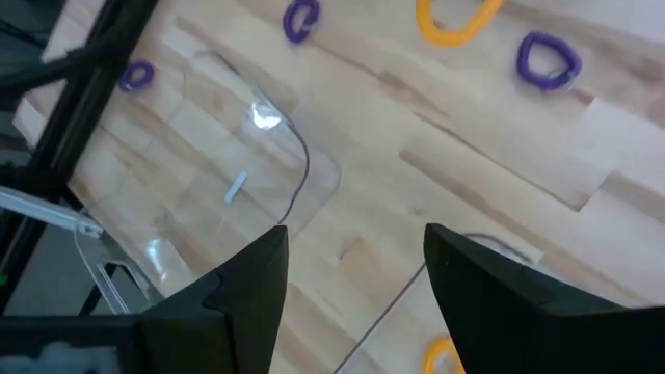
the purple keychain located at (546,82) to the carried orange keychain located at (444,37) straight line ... 10.1cm
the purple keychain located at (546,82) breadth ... 5.3cm
